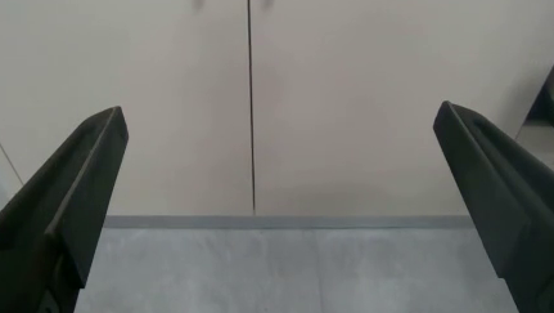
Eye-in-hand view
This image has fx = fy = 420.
Operator: So how far away from us is the point at 405,213 in this picture?
A. 1.479 m
B. 2.841 m
C. 0.770 m
D. 0.401 m
Robot: C.
Operator: What depth would a depth sensor at the camera report for the point at 149,233?
A. 0.451 m
B. 0.836 m
C. 1.550 m
D. 0.243 m
Robot: B.
Operator: Which sits closer to the camera, the point at 176,71 or the point at 239,146, in this frame?
A. the point at 239,146
B. the point at 176,71
Robot: B.
Operator: The point at 126,220 and the point at 482,36: which is further from the camera?
A. the point at 482,36
B. the point at 126,220
Robot: B.
Operator: What's the camera depth reading for the point at 324,227?
A. 0.443 m
B. 0.228 m
C. 0.859 m
Robot: C.
Operator: Could you tell me how far apart the point at 149,233 and the point at 324,227 really are?
A. 0.073 m
B. 0.356 m
C. 0.124 m
D. 0.210 m
Robot: B.
